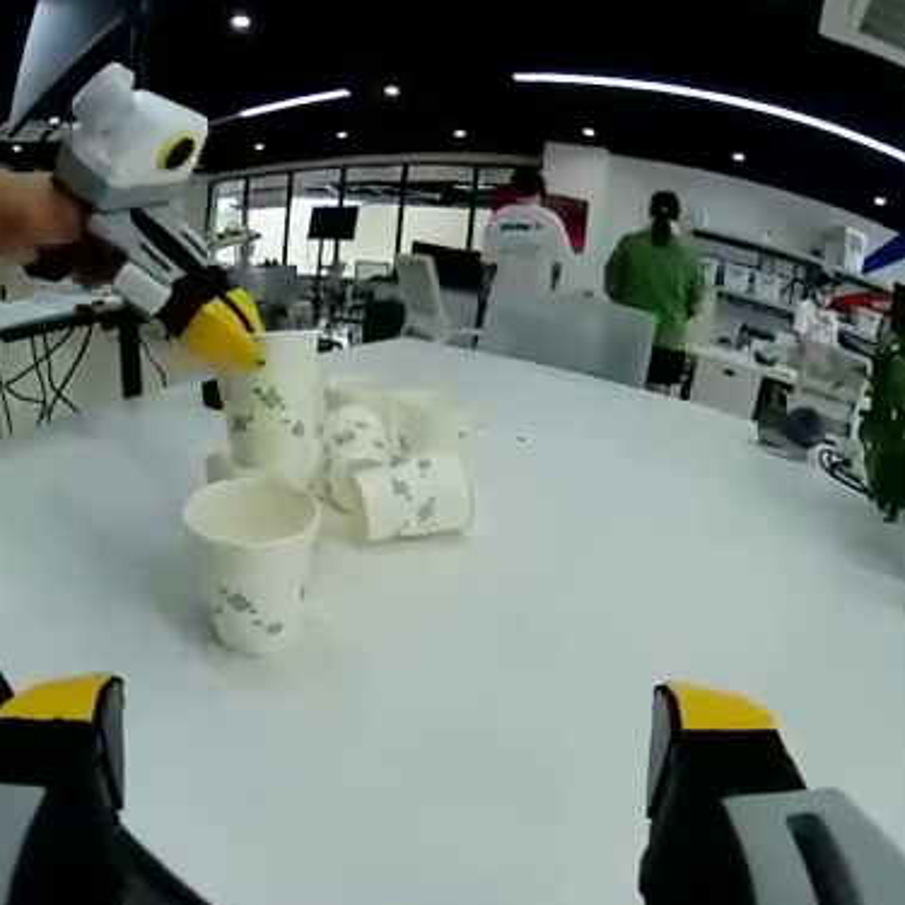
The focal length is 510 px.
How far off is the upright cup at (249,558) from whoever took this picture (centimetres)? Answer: approx. 23.2 cm
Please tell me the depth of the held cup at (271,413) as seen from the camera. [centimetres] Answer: approx. 30.4 cm
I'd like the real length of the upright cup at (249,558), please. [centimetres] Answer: approx. 9.7 cm
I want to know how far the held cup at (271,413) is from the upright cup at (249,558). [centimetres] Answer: approx. 10.3 cm
